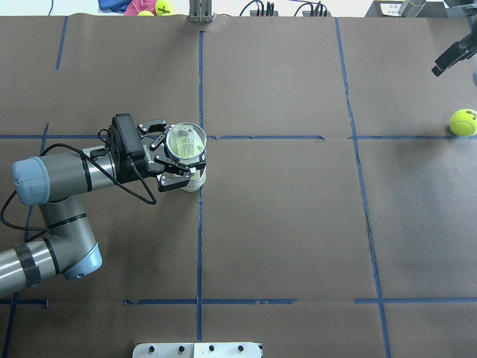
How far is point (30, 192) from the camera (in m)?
0.54
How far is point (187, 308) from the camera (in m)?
0.75
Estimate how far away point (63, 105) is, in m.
0.93
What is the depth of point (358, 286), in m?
0.77
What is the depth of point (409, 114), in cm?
93.0
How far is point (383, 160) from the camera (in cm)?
87.8
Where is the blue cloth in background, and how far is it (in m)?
(105, 6), 1.176 m
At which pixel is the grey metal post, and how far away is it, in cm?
(200, 11), 99.0 cm
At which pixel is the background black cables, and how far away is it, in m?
(319, 10), 1.127 m
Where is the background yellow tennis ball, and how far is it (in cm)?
(162, 7), 112.3 cm
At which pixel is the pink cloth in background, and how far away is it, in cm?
(136, 6), 115.9 cm
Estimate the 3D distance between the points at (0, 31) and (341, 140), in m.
1.02
